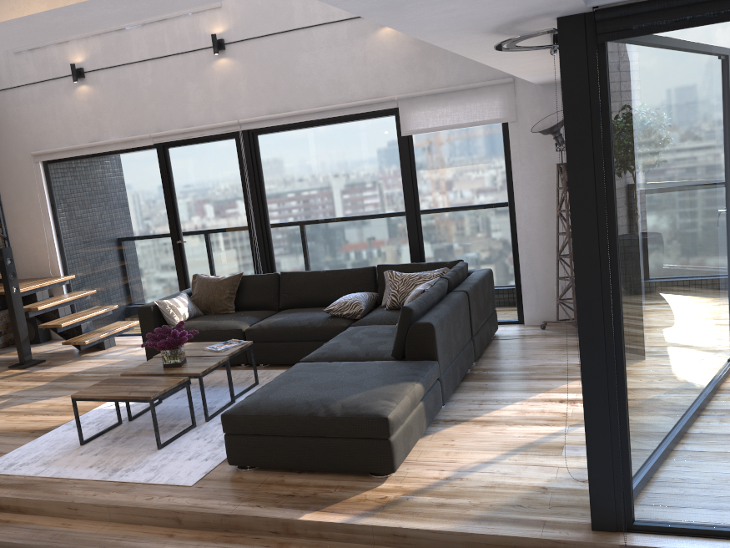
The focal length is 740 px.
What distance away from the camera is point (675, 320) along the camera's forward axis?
285 centimetres

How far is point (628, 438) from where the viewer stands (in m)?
2.98

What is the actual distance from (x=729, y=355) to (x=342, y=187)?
4.72m

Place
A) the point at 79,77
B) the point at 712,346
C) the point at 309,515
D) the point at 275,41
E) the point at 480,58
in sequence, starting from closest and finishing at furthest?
1. the point at 712,346
2. the point at 309,515
3. the point at 480,58
4. the point at 275,41
5. the point at 79,77

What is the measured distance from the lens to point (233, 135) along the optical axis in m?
7.39

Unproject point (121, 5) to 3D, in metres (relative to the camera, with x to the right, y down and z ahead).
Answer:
(-0.81, -0.89, 2.46)

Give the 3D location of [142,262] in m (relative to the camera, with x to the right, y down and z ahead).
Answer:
(-2.44, -0.12, 8.05)

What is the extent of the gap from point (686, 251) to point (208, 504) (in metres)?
2.54

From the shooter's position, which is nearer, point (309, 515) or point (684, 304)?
point (684, 304)

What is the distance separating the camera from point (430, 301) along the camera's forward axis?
16.4ft

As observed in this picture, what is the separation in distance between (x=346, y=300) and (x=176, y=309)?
5.31 ft

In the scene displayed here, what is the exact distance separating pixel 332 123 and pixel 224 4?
154 centimetres

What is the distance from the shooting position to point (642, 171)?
280 centimetres

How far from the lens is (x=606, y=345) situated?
292cm

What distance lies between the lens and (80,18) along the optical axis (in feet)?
8.45

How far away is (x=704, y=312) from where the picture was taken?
281 centimetres

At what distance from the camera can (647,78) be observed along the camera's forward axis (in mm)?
2738

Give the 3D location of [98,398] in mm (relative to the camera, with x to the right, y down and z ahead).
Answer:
(-1703, 793, 4680)

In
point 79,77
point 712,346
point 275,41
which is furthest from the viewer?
point 79,77

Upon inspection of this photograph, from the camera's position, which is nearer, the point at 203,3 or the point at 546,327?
the point at 203,3

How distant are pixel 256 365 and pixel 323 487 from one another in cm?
266

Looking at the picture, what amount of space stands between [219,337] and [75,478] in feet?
7.24

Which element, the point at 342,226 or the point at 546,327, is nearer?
the point at 546,327
